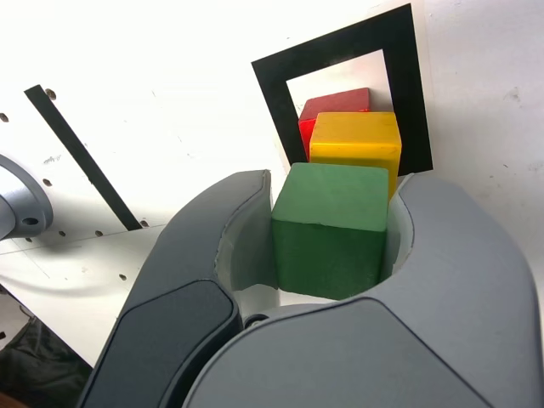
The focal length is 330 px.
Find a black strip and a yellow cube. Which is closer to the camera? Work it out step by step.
Black strip: pixel (36, 95), depth ≈ 26.7 cm
Yellow cube: pixel (346, 138), depth ≈ 15.2 cm
Comparison: 15.2 < 26.7
Answer: yellow cube
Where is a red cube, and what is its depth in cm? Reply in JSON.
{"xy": [350, 101], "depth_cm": 19.7}
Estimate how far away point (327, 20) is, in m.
0.192
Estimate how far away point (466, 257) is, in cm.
6.8
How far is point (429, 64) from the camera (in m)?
0.193
